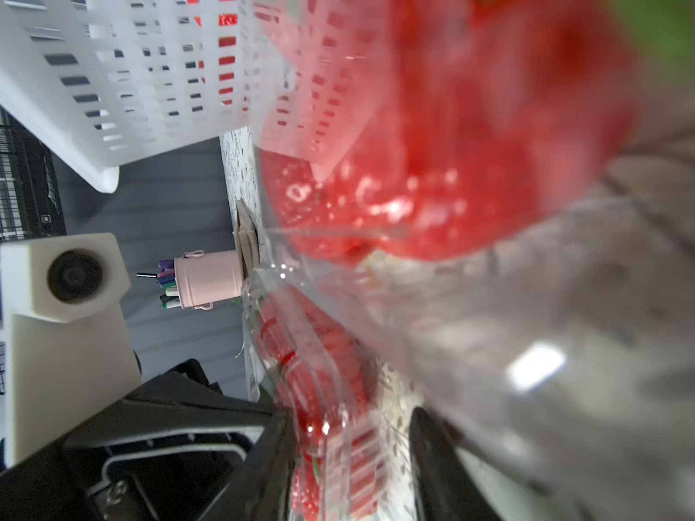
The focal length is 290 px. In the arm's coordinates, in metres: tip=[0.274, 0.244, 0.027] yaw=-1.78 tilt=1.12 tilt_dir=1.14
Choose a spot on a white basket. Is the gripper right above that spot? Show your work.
White basket: at (92, 69)
Going straight down, the gripper lands at: (355, 423)
Offset right in the picture ~ -0.081 m
Offset up in the picture ~ 0.108 m
Picture right, in the arm's axes = (cos(yaw), sin(yaw)) = (cos(-1.78), sin(-1.78)) = (-0.208, -0.978)
Picture up, in the arm's axes = (-sin(yaw), cos(yaw)) = (0.978, -0.208)
Move = offset right * picture right + offset up * picture up = -0.081 * (-0.208, -0.978) + 0.108 * (0.978, -0.208) = (0.122, 0.057) m
Target = tip + move = (0.274, 0.244) + (0.122, 0.057) = (0.396, 0.301) m
Distance to move = sqrt(0.122**2 + 0.057**2) = 0.135 m
Lined up (within 0.02 m)? 0.135 >= 0.02, so no
